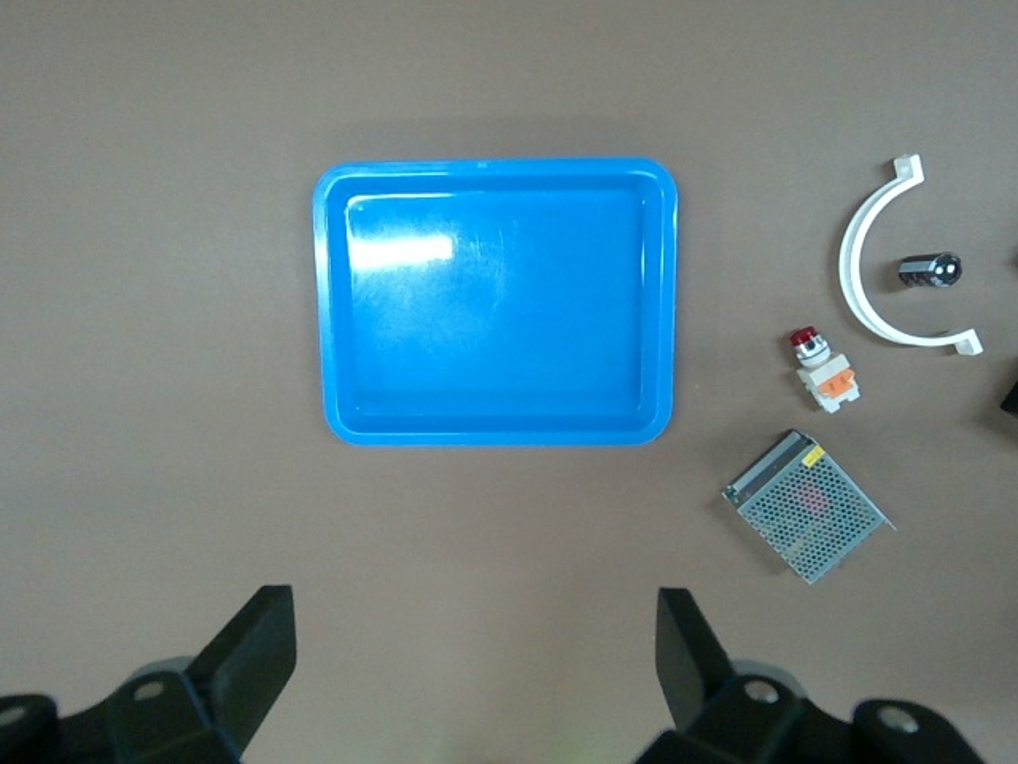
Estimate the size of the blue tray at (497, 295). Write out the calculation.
True span ≈ 33.4 cm
Edges: (318, 301), (675, 301)
Span in pixels = 675 - 318 = 357 px
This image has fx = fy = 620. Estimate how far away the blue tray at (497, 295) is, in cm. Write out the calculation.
Depth = focal length · true span / span in pixels = 620 · 33.4 / 357 = 58.0 cm
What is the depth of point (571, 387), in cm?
61.5
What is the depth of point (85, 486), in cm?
64.2
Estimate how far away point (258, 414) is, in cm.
62.6
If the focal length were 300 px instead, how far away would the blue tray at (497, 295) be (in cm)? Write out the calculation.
Depth = focal length · true span / span in pixels = 300 · 33.4 / 357 = 28.1 cm
